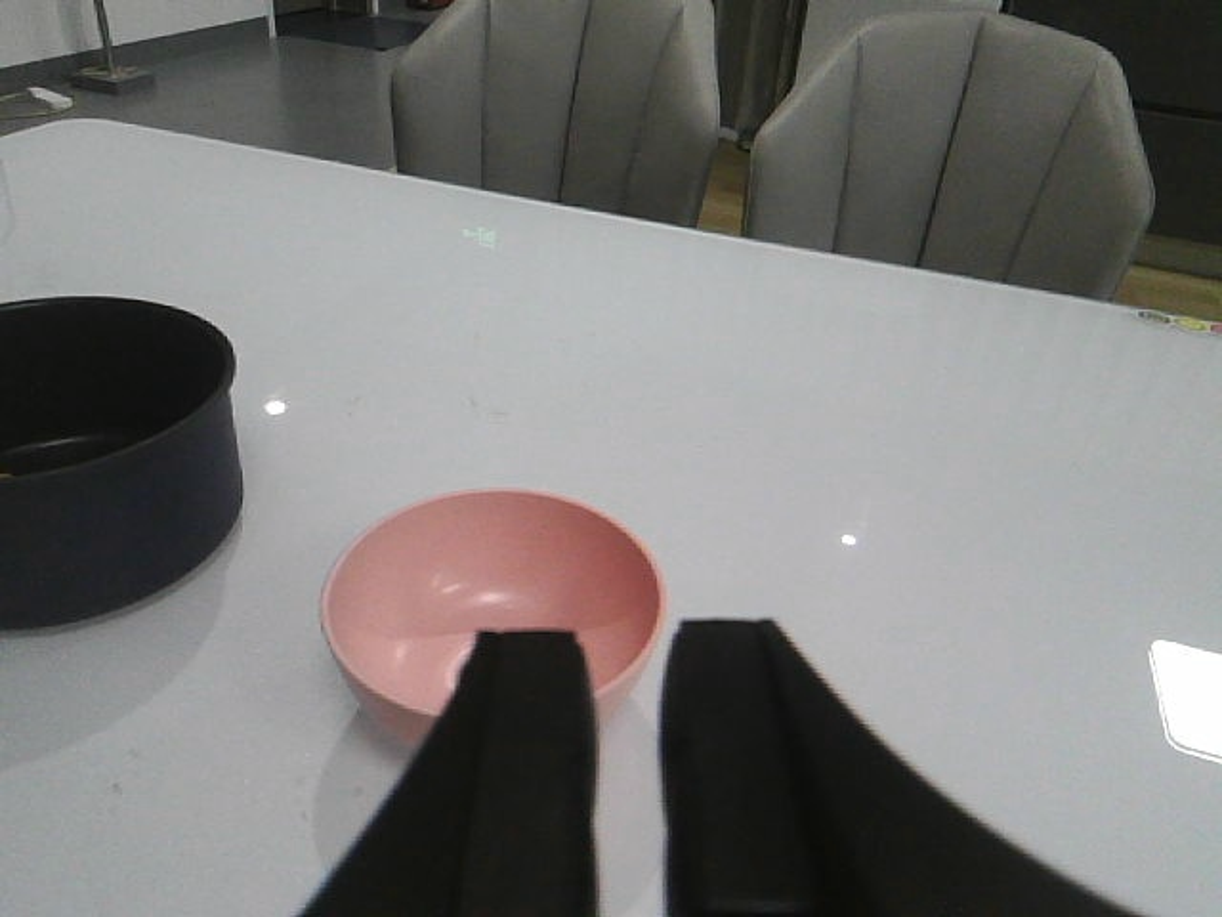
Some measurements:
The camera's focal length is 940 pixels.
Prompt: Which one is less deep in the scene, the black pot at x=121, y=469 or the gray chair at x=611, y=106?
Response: the black pot

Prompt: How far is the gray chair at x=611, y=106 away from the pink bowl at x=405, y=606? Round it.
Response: 44 inches

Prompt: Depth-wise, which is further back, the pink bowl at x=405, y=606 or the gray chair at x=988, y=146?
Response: the gray chair

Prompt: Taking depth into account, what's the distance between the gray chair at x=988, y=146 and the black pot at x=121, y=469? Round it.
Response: 46 inches

